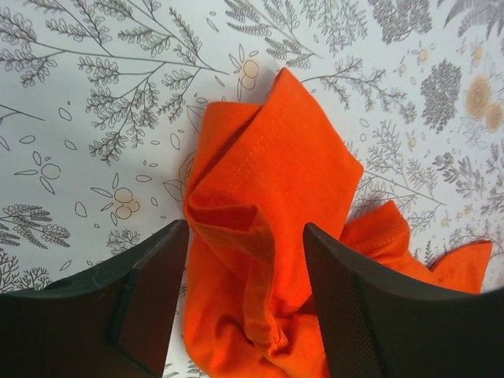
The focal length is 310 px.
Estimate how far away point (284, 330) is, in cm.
18.5
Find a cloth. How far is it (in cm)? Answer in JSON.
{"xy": [254, 190], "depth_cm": 17.7}
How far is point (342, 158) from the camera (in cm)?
21.8
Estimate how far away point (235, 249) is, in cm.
16.8
